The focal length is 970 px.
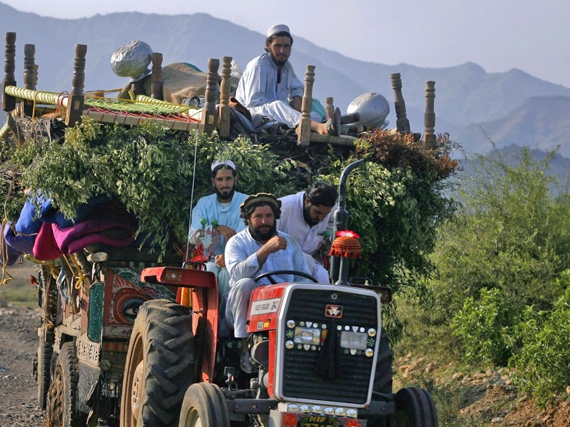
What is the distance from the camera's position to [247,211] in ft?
23.1

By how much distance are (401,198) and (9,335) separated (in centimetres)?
1572

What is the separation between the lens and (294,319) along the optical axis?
5.94 metres

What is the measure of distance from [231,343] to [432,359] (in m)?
7.59

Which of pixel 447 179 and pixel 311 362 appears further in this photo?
pixel 447 179

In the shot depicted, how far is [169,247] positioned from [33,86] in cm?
301

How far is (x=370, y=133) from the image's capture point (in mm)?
8876

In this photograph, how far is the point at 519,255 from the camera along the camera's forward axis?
43.8ft

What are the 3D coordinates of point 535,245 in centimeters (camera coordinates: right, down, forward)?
(339, 43, 1325)

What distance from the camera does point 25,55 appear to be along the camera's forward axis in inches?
401

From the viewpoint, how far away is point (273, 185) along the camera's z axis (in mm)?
8453

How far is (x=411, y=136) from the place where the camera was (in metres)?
8.96

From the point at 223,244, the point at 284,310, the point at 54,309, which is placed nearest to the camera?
the point at 284,310

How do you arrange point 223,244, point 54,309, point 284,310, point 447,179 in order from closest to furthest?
1. point 284,310
2. point 223,244
3. point 447,179
4. point 54,309

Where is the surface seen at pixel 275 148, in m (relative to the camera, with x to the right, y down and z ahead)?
(-0.09, -0.61, 9.05)

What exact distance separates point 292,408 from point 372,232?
2877 millimetres

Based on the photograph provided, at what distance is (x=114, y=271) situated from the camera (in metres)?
8.39

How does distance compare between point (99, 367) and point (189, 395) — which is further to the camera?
point (99, 367)

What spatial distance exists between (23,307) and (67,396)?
24258 mm

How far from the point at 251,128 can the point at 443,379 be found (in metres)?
5.39

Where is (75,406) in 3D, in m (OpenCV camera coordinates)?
(-1.96, 1.81, 9.08)

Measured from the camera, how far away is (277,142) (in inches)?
356

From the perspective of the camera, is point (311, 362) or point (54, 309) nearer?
point (311, 362)
